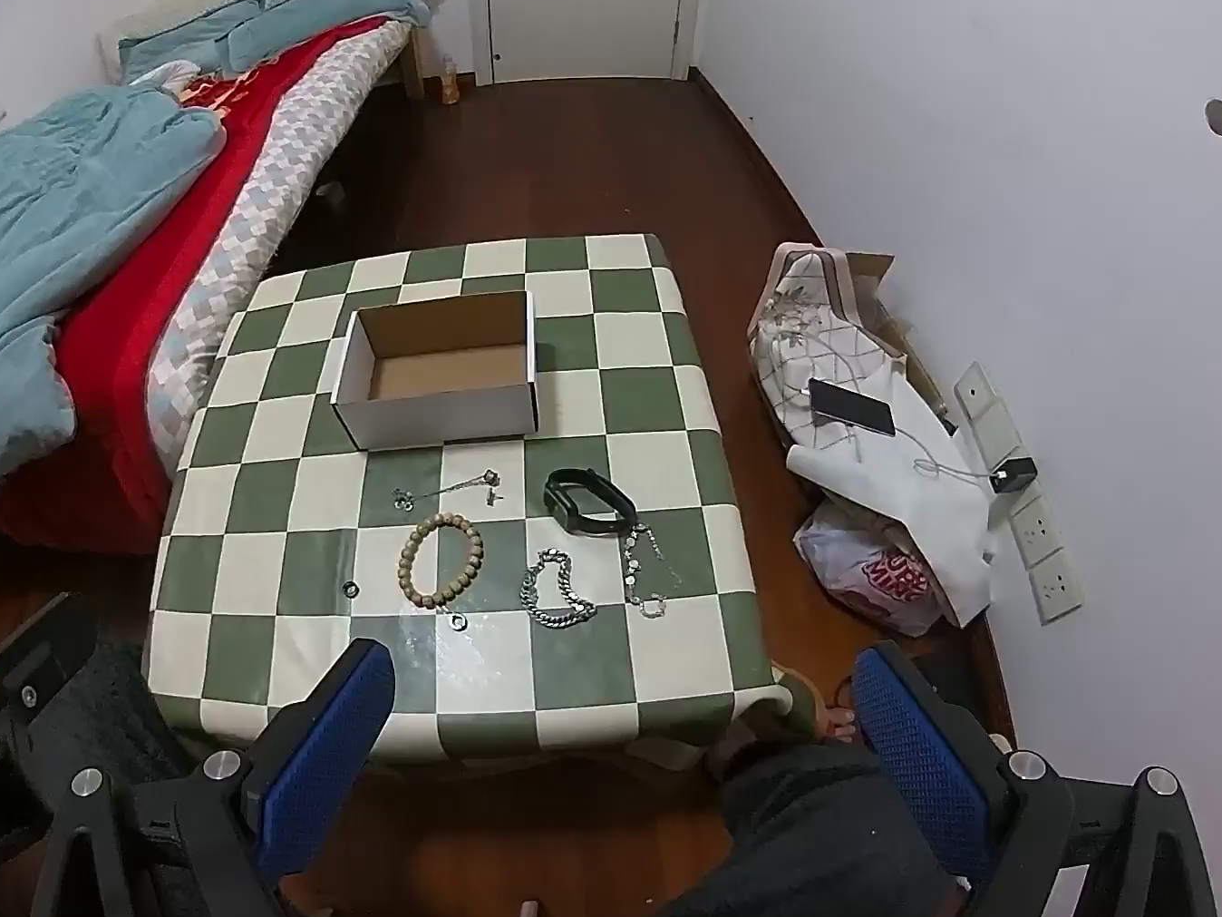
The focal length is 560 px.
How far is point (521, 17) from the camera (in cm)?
166.9
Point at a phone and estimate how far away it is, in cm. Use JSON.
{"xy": [835, 404], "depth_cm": 85.4}
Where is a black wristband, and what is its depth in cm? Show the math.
Pixel: (568, 477)
Opposite edges: (544, 500), (633, 504)
Size in the image = √((633 - 544)² + (504 - 500)²) = 89 px
Actual size ≈ 7.4 cm
Distance from the camera = focal length × actual size / size in the image = 560 × 7.4 / 89 = 46.6 cm
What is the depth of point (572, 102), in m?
1.84
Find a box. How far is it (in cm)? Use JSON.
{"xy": [432, 370], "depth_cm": 54.2}
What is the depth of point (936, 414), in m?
0.88
